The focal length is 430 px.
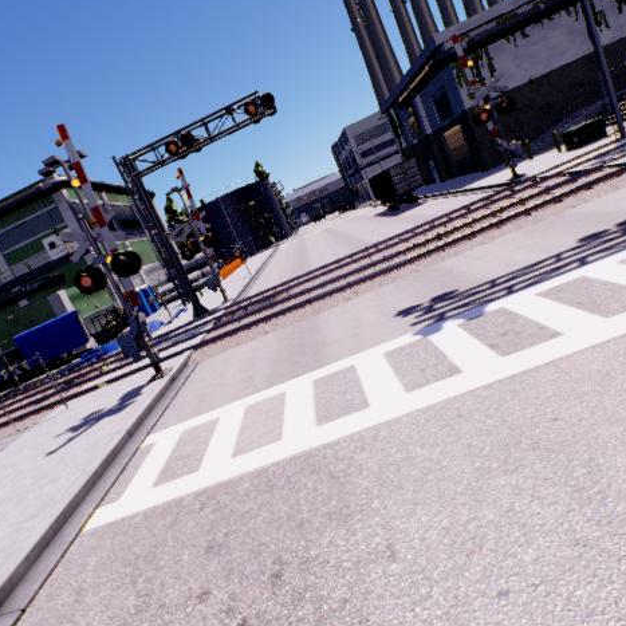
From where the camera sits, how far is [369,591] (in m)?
3.49

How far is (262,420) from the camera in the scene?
291 inches

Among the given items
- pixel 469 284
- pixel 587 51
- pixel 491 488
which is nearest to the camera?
pixel 491 488

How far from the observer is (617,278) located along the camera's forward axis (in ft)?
23.9

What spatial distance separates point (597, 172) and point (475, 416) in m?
14.5

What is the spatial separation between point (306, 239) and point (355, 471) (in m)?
52.2

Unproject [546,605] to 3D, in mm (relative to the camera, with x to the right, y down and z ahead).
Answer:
(1480, 1880, 2954)

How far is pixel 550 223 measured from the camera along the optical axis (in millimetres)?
12330

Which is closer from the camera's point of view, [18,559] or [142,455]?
[18,559]

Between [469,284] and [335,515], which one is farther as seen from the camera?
[469,284]

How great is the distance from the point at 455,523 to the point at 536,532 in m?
0.62

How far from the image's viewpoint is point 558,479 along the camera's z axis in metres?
3.89

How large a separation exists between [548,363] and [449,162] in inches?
1599

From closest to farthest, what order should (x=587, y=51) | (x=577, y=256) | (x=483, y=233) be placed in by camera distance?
(x=577, y=256) → (x=483, y=233) → (x=587, y=51)

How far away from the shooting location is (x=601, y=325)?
6073 mm

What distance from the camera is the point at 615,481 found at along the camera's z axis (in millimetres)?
3661

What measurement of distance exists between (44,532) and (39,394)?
1627 cm

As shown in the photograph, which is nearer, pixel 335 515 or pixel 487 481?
pixel 487 481

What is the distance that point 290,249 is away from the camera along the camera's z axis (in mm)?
48742

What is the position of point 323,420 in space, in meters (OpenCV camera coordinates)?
(0.13, 1.61, 6.52)

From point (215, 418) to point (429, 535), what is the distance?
5.37 meters

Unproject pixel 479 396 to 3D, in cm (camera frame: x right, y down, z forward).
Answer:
(202, 103, 556)

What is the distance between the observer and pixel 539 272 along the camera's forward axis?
8925 mm
